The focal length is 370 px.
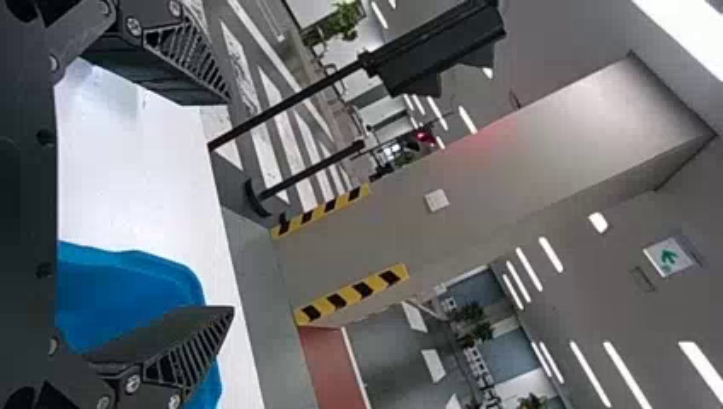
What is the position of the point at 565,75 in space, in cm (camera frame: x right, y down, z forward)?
(173.8, -111.7, 322.6)

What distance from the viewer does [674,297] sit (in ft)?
10.538

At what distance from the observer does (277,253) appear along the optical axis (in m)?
2.613

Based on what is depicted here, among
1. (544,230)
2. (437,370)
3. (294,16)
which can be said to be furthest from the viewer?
(294,16)

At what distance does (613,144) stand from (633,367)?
14.308 ft

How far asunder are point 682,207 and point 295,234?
8.887ft

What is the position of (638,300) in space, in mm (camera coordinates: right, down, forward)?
(2874, 1040, 3886)

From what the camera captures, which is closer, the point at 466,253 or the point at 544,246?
the point at 466,253

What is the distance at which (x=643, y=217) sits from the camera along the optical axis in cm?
306.2

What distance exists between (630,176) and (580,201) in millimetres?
305

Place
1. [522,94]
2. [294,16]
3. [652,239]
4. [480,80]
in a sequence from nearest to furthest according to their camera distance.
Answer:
[652,239] → [522,94] → [480,80] → [294,16]

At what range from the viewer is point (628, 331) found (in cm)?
454.0

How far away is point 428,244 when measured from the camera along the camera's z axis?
2306 millimetres

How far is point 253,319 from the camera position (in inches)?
77.74

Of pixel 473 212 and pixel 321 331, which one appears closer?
pixel 473 212

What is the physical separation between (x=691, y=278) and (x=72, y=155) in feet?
12.523

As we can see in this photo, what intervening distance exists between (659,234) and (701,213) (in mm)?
621

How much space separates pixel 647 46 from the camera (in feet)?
7.242

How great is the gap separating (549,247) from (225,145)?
207.77 inches

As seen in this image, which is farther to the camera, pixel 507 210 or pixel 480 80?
pixel 480 80

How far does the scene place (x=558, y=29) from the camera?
301.7 centimetres

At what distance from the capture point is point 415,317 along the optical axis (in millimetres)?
7414

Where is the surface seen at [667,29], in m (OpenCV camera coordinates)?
(1.614, -0.932, 1.976)
